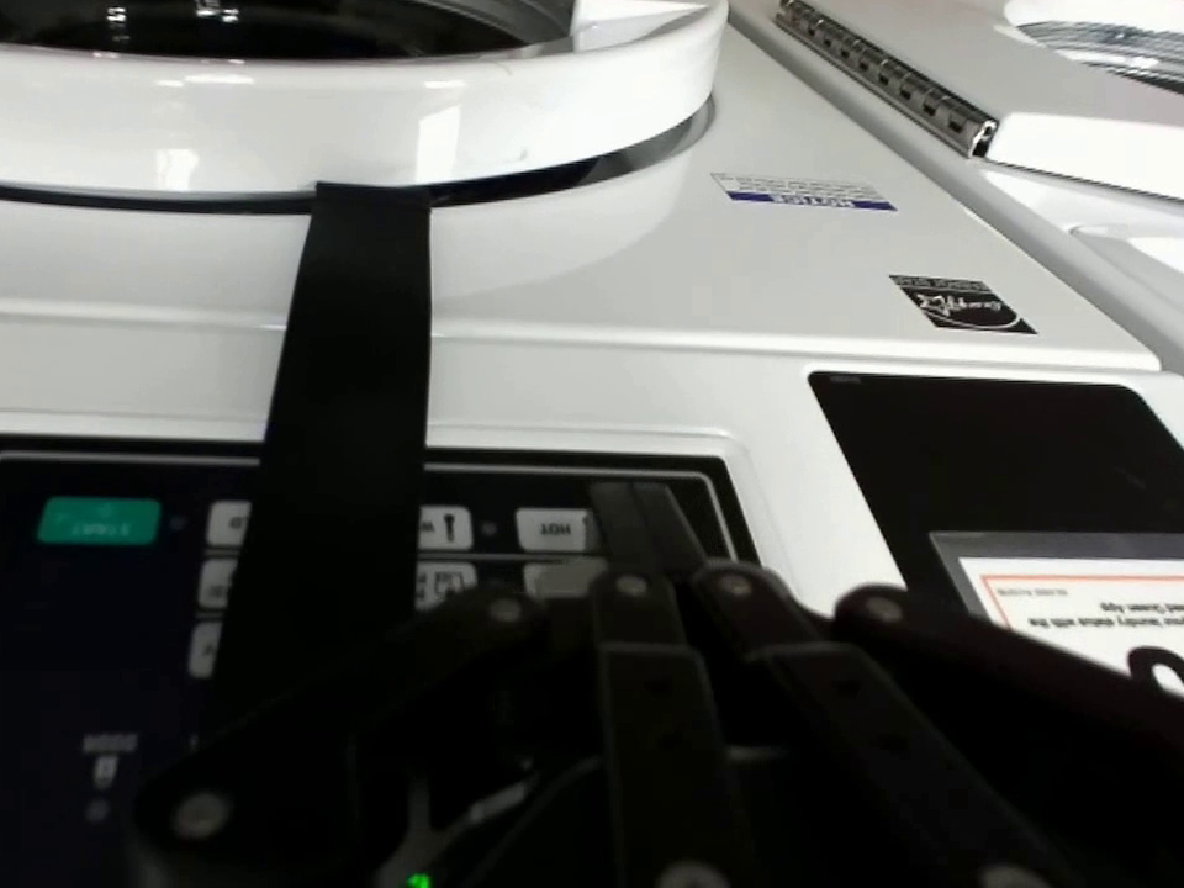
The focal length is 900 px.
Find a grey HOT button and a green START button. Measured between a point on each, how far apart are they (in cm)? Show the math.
Grey HOT button: at (551, 529), depth ≈ 20.5 cm
Green START button: at (100, 523), depth ≈ 19.1 cm
Difference in the image plane ≈ 9.7 cm
Depth difference = 20.5 - 19.1 = 1.4 cm
Distance = sqrt(difference in the image plane^2 + depth difference^2) = sqrt(9.7^2 + 1.4^2) = 9.8 cm
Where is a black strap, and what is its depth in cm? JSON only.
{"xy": [358, 371], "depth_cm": 22.5}
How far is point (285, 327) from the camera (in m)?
0.24
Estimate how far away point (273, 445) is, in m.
0.20
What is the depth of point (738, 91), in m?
0.48
